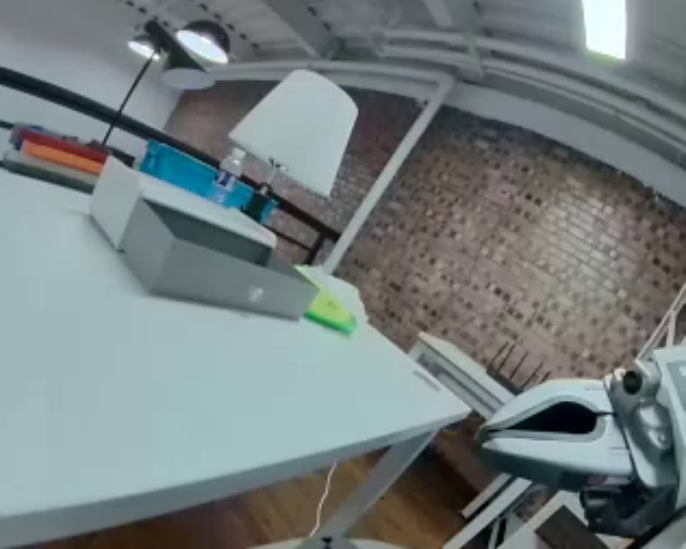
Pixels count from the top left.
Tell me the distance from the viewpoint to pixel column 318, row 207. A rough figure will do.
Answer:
Approximately 11 feet.
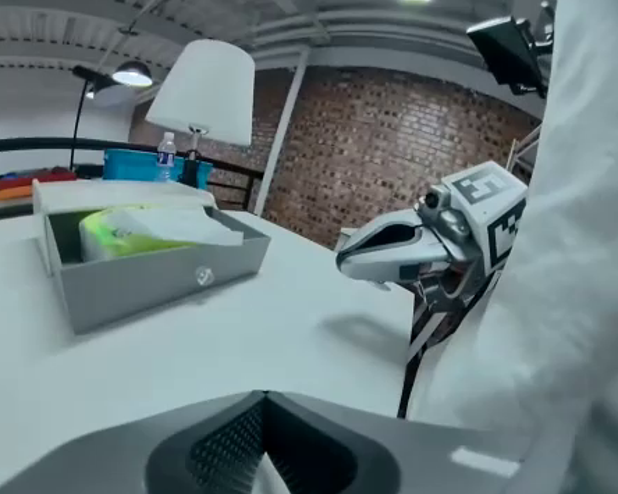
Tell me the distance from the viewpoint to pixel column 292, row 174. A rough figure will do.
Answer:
Approximately 8 feet.
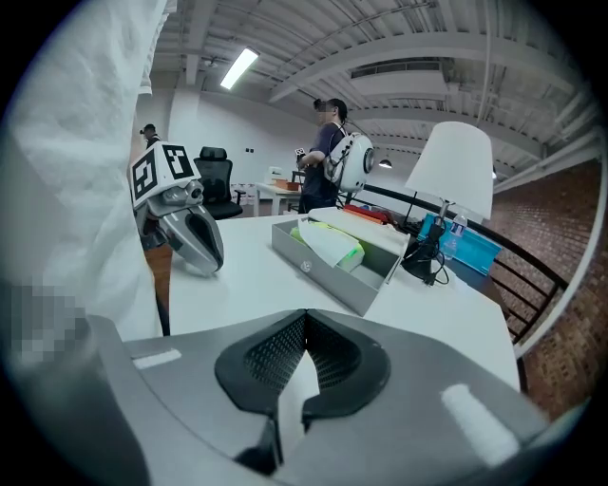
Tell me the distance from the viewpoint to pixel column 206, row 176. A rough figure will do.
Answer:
Approximately 5 feet.
